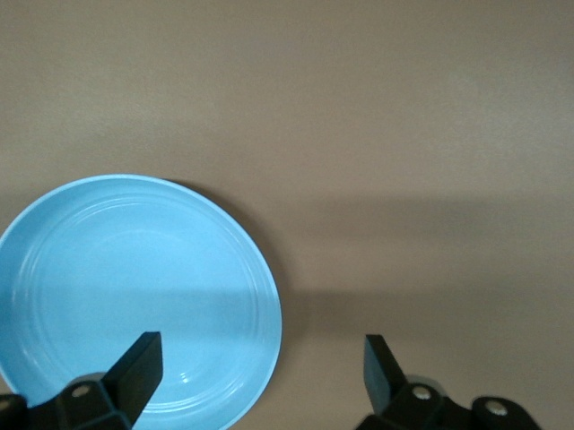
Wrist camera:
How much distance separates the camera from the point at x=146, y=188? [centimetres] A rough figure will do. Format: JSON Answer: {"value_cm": 23}
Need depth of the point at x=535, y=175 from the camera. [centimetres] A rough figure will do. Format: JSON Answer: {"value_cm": 24}
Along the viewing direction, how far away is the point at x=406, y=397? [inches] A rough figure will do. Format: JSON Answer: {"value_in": 4}
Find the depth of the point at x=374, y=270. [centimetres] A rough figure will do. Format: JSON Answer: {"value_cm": 25}
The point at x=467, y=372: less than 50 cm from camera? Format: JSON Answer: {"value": true}
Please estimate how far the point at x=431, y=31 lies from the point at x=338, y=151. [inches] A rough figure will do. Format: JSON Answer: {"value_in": 4}
